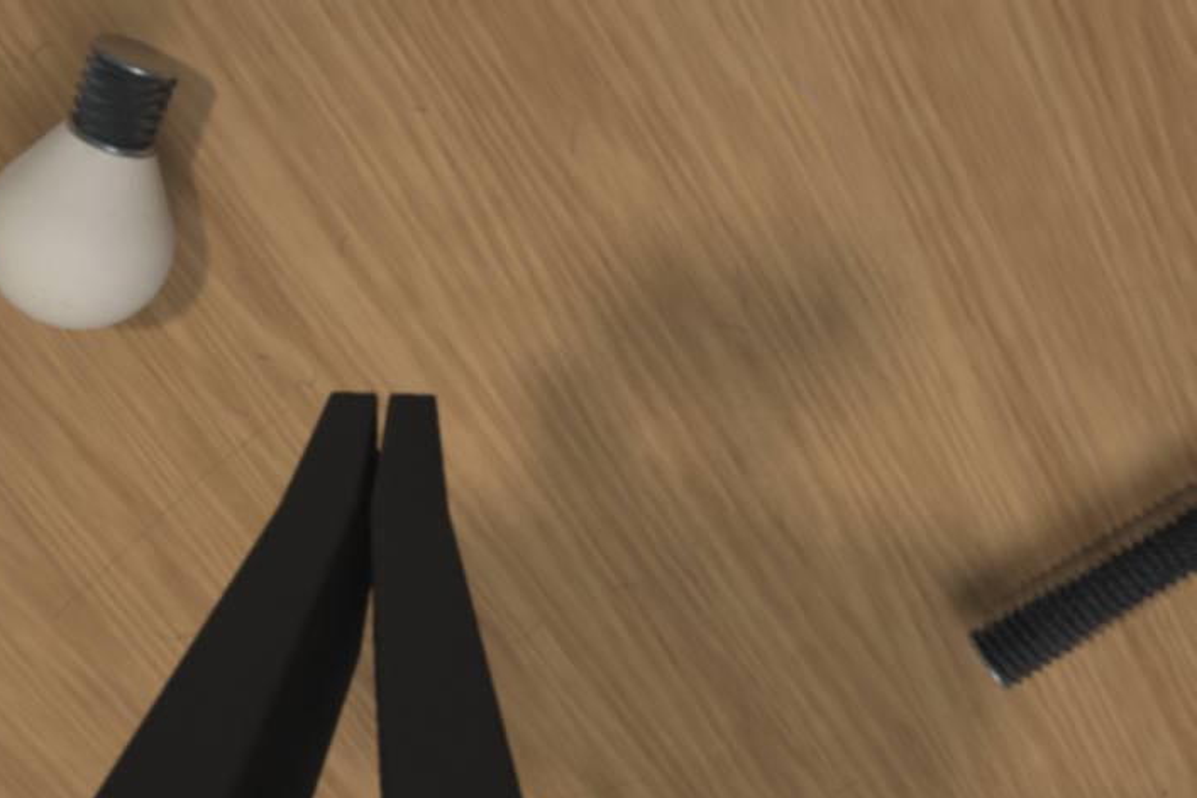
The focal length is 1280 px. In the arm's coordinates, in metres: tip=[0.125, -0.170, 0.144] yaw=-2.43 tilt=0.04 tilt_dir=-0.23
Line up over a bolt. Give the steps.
Bolt: pixel (1087, 602)
Where the gripper would land: (458, 129)
Offset right in the picture ≈ 0.137 m
Offset up in the picture ≈ -0.092 m
Picture right, in the arm's axes = (cos(yaw), sin(yaw)) = (cos(-2.43), sin(-2.43)) = (-0.757, -0.653)
Picture up, in the arm's axes = (-sin(yaw), cos(yaw)) = (0.653, -0.757)
Move = offset right × picture right + offset up × picture up = 0.137 × (-0.757, -0.653) + (-0.092) × (0.653, -0.757) = (-0.164, -0.020) m
Goal = tip + move = (0.125, -0.170) + (-0.164, -0.020) = (-0.039, -0.190) m
Distance to move = √((-0.164)² + (-0.020)²) = 0.165 m
Lined up to begin with (within 0.02 m)? 0.165 ≥ 0.02, so no
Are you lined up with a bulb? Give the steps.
Bulb: pixel (88, 199)
Where the gripper would land: (458, 129)
Offset right in the picture ≈ -0.065 m
Offset up in the picture ≈ -0.007 m
Picture right, in the arm's axes = (cos(yaw), sin(yaw)) = (cos(-2.43), sin(-2.43)) = (-0.757, -0.653)
Picture up, in the arm's axes = (-sin(yaw), cos(yaw)) = (0.653, -0.757)
Move = offset right × picture right + offset up × picture up = -0.065 × (-0.757, -0.653) + (-0.007) × (0.653, -0.757) = (0.045, 0.048) m
Goal = tip + move = (0.125, -0.170) + (0.045, 0.048) = (0.170, -0.122) m
Distance to move = √(0.045² + 0.048²) = 0.066 m
Lined up (within 0.02 m)? 0.066 ≥ 0.02, so no
